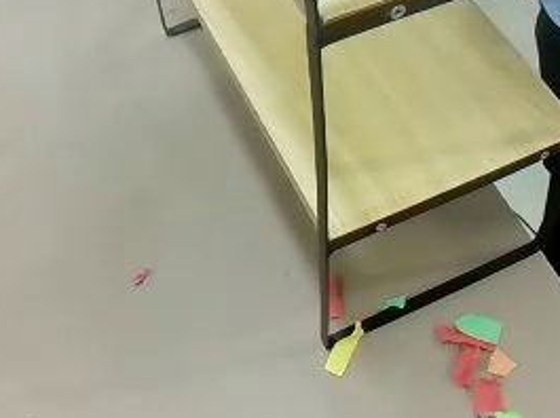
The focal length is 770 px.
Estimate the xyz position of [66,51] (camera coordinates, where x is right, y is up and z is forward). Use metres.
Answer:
(-0.233, 0.174, 0.803)

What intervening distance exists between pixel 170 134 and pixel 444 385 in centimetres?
35.0

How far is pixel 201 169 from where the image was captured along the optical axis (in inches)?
27.64

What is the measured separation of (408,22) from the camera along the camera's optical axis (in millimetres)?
566

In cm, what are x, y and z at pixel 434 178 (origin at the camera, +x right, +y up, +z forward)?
(10.0, 2.0, 48.6)

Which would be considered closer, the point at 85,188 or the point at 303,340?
the point at 303,340

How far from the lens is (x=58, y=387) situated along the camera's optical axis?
0.592 meters

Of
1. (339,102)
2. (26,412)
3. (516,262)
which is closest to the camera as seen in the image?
(339,102)

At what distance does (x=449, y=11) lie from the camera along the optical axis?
1.869 ft

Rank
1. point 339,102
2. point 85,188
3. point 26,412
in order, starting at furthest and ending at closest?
point 85,188 → point 26,412 → point 339,102

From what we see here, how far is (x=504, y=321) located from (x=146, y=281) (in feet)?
0.987

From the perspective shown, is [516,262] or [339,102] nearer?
[339,102]

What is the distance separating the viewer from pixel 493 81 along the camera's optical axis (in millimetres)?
530

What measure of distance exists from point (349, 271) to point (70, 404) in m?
0.255

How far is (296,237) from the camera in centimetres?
65.6

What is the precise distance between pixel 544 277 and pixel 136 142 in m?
0.398

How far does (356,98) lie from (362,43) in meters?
0.056

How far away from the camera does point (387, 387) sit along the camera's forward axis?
57.7 centimetres

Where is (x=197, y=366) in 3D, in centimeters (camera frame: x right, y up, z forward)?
(-6.5, -12.6, 59.7)

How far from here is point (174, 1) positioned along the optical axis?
83.2 cm

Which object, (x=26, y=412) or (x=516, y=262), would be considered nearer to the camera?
(x=26, y=412)

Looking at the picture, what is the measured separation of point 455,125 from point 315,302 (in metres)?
0.198

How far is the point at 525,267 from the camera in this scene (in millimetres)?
625
